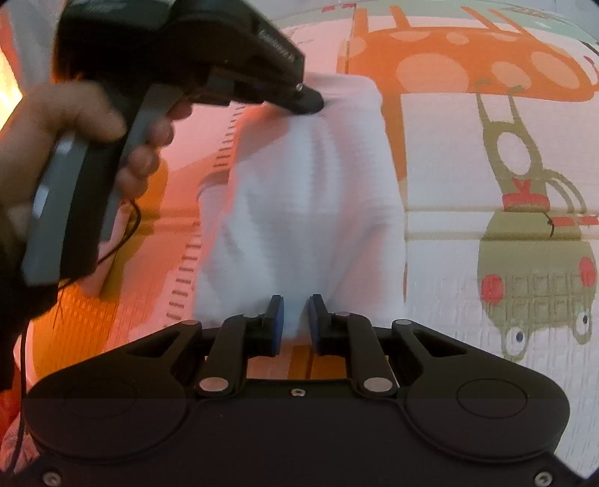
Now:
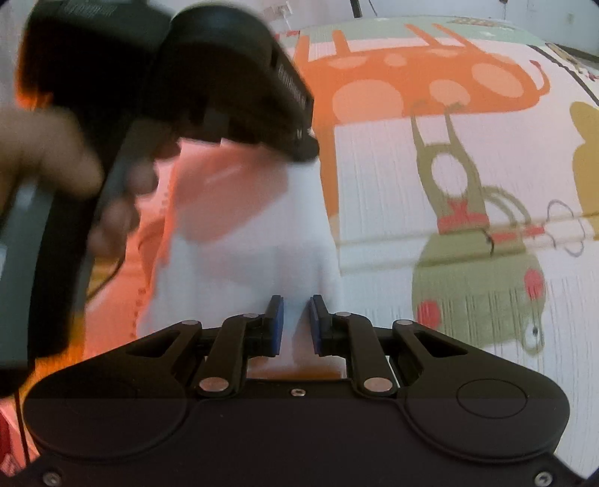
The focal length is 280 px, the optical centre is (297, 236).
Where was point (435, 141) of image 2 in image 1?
[500, 119]
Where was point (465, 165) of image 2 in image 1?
[528, 146]
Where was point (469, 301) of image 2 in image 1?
[530, 280]
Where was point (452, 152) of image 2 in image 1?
[516, 132]
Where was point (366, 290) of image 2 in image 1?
[433, 258]
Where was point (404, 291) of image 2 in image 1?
[470, 263]
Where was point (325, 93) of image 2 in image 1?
[388, 62]
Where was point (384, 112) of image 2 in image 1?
[449, 86]
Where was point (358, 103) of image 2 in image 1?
[423, 74]
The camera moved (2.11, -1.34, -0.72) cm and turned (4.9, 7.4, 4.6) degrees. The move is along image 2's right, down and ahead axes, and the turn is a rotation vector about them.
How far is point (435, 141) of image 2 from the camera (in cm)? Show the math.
Match in image 1: (500, 119)
Lens distortion: too large to triangulate
Estimated depth ≈ 22.0 cm
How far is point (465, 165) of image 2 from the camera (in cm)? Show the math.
Match in image 1: (528, 146)
Lens distortion: too large to triangulate
Estimated depth ≈ 20.1 cm
